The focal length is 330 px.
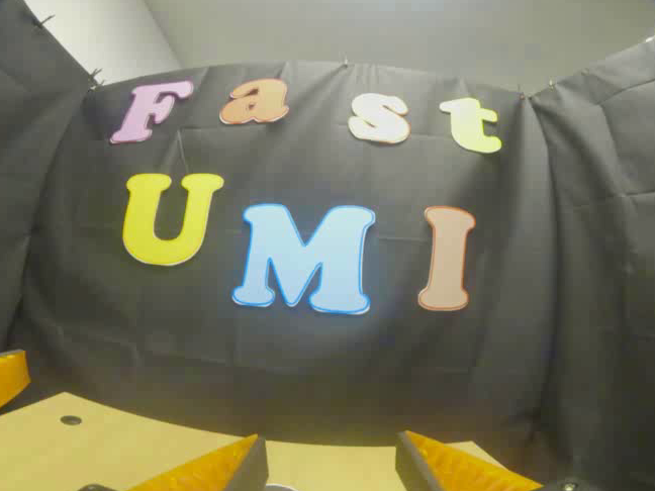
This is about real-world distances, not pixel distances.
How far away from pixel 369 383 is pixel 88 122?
1349 mm

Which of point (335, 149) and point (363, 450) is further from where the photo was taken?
point (335, 149)

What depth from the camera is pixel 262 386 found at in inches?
30.50

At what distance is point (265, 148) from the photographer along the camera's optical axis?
950 mm

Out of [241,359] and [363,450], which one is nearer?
[363,450]

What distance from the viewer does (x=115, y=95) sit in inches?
35.85

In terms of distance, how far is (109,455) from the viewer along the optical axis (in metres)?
0.380

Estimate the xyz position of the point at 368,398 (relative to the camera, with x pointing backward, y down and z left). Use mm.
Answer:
(-763, 455, -109)

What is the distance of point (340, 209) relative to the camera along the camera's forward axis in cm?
88.7

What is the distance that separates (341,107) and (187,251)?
0.703 metres

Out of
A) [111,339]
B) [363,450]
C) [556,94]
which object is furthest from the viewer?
[556,94]

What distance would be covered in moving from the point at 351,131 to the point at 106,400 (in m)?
1.172

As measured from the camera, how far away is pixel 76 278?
2.410 feet

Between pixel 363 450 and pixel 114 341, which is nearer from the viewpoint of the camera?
pixel 363 450

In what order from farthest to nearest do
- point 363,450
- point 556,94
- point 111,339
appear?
point 556,94, point 111,339, point 363,450

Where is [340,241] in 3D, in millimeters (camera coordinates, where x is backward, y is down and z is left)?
(-863, -11, -34)

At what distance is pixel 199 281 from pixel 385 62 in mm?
1683

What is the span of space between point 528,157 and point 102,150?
139.8cm

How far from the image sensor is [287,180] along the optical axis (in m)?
0.919

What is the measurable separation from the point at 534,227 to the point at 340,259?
59.6cm

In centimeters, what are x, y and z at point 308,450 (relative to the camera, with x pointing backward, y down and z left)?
(-57.0, 49.7, 4.3)

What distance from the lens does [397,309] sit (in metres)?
0.814

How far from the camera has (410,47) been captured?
1607 millimetres
